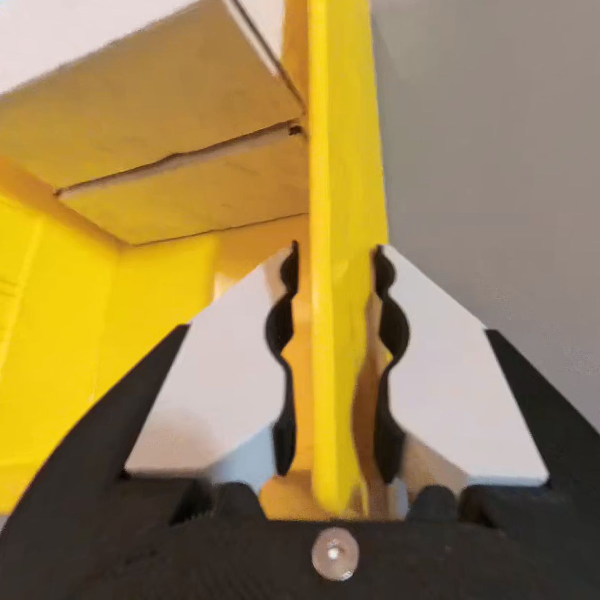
Given point (345, 467) and point (236, 54), the farther one from the lens is point (236, 54).
The range offset of point (249, 186) beyond point (487, 459) is 5.0 inches.
The 3D distance between point (487, 459) and point (236, 54) comes to 5.4 inches.
The depth of point (378, 119) is 7.9 inches.
Relative to the camera, point (11, 256) sits at a depth of 8.9 inches.
Point (90, 573) is at a depth of 2.2 inches.
